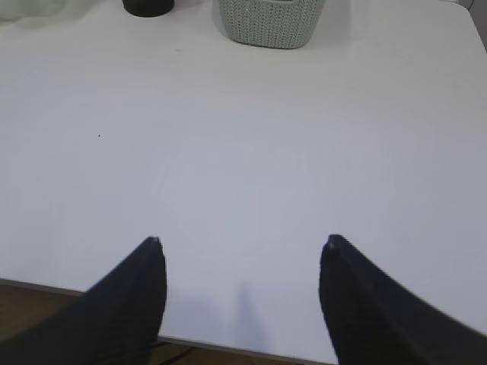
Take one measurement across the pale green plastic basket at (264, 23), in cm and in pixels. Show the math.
Physical size ≈ 12.8 cm
Edges: (223, 24), (315, 24)
Apparent size = 315 − 223 = 92 px
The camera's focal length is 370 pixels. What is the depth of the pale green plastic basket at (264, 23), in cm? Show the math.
Distance = focal length × physical size ÷ apparent size = 370 × 12.8 ÷ 92 = 51.5 cm
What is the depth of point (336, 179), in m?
0.400
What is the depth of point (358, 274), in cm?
9.0
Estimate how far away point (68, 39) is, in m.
0.531
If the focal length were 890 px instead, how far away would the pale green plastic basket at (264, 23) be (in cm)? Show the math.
Distance = focal length × physical size ÷ apparent size = 890 × 12.8 ÷ 92 = 123.8 cm
